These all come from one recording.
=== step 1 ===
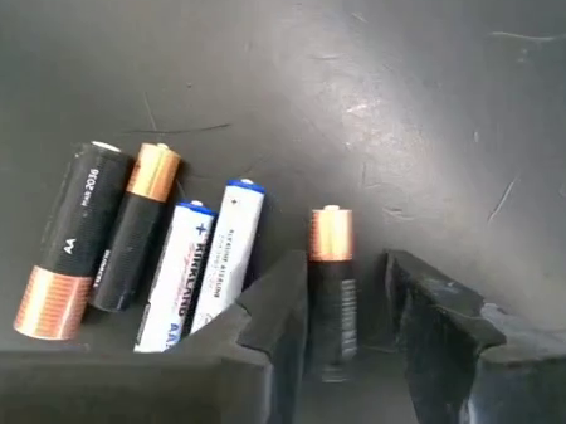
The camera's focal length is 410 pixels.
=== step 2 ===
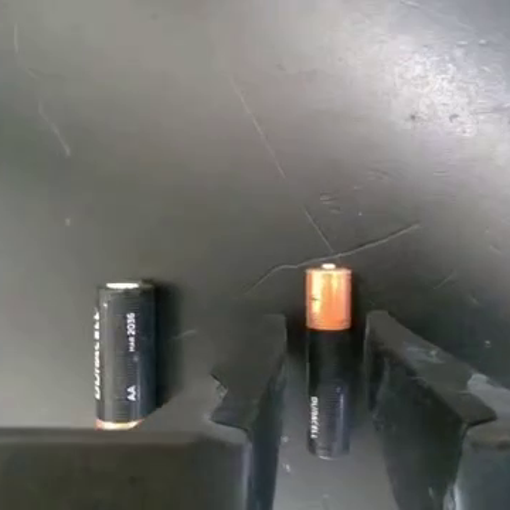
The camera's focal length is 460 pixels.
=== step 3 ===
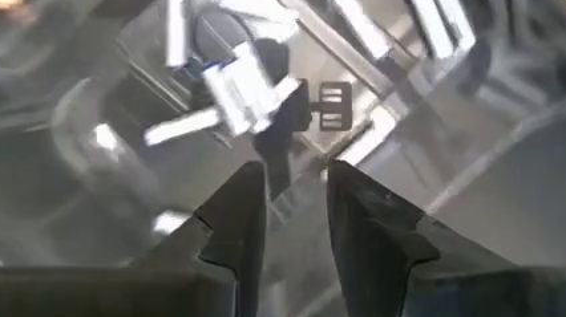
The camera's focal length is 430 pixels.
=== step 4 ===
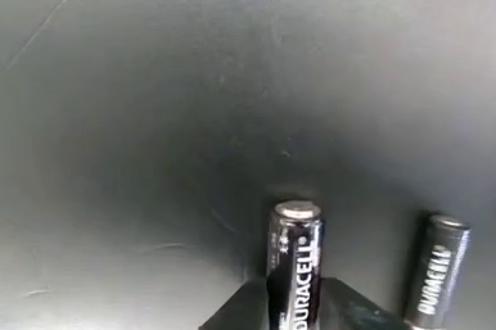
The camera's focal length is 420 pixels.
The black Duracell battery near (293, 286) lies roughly 1 cm from the fingertips.
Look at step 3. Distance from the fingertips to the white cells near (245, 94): 13 cm.
